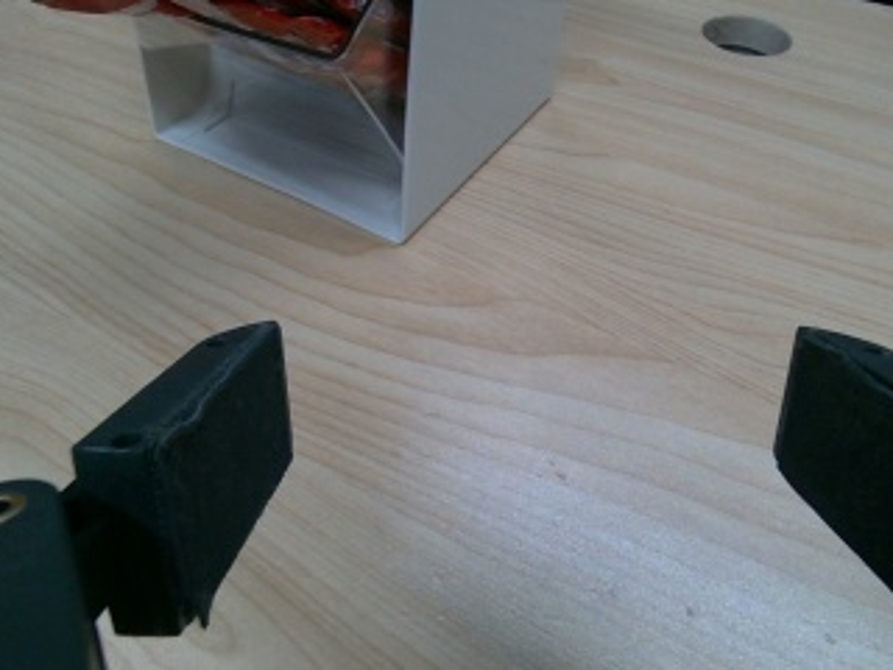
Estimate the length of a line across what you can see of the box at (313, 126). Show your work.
True size ≈ 16.6 cm
Opposite edges: (160, 134), (528, 115)
Size in pixels = √((528 − 160)² + (134 − 115)²) = 368 px
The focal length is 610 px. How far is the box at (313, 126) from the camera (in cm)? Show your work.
Distance from the camera = focal length × true size / size in pixels = 610 × 16.6 / 368 = 27.5 cm
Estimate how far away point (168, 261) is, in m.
0.224
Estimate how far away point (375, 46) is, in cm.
17.8
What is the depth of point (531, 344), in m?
0.201
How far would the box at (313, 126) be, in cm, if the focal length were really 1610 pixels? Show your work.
Distance from the camera = focal length × true size / size in pixels = 1610 × 16.6 / 368 = 72.6 cm
